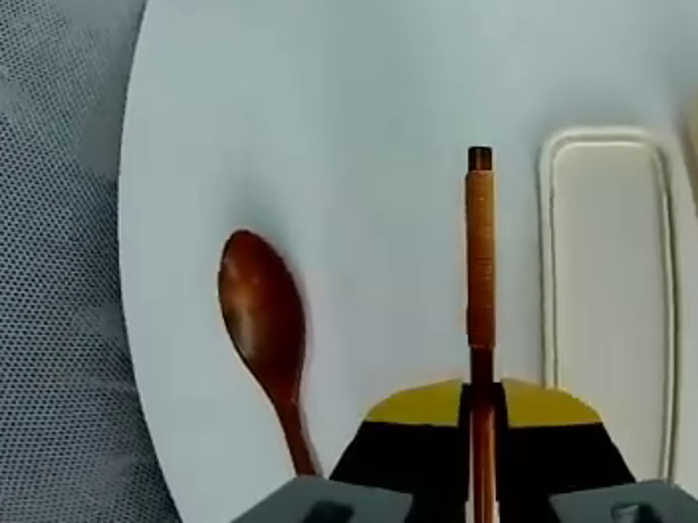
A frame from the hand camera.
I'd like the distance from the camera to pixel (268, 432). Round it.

~18cm

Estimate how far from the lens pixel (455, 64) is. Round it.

~16cm

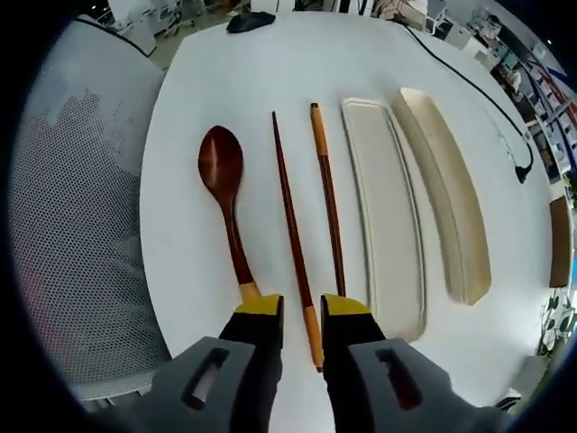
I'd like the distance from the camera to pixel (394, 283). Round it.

~13cm

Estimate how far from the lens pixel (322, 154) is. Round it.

~16cm

